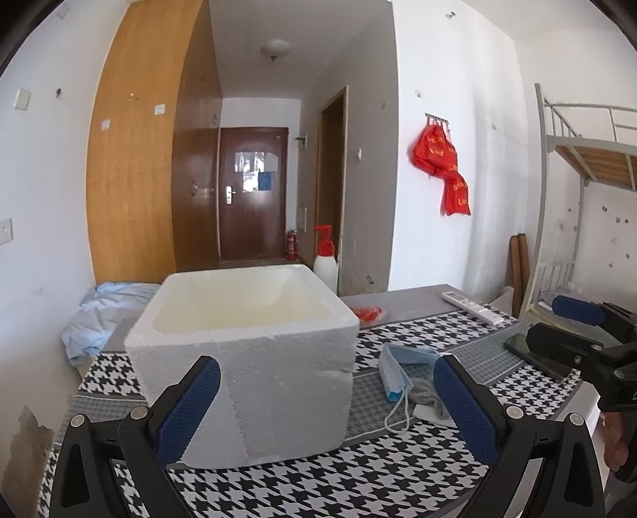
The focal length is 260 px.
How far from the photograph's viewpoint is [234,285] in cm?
30.4

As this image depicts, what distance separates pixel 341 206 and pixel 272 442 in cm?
215.7

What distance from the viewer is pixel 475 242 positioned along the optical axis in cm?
174.1

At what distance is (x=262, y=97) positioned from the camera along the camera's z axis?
333.6cm

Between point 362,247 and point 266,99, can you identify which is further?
point 266,99

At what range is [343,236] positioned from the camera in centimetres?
223.9

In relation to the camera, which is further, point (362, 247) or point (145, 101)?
point (362, 247)

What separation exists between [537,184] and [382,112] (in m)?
1.699

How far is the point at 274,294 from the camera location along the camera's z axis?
32.1 centimetres

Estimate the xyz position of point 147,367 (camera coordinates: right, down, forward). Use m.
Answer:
(-0.120, 0.072, 0.139)

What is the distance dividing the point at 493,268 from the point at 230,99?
402.1 cm

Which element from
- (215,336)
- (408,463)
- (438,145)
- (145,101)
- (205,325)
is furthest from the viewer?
(438,145)

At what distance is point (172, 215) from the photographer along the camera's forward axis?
49.04 inches

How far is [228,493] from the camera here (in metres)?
0.157

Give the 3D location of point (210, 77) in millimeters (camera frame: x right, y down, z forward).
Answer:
(-1060, -1805, 1921)

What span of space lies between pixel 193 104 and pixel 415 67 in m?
1.522

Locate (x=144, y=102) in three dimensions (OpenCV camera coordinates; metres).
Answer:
(-0.961, -0.892, 0.992)

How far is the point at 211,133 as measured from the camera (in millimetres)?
2514

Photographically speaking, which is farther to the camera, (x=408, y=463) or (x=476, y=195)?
(x=476, y=195)

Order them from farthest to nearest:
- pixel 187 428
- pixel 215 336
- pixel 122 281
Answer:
pixel 122 281 → pixel 215 336 → pixel 187 428

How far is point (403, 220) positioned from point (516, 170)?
4.609ft

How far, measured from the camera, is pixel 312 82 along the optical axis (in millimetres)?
2843

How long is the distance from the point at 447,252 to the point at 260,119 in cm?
325.1
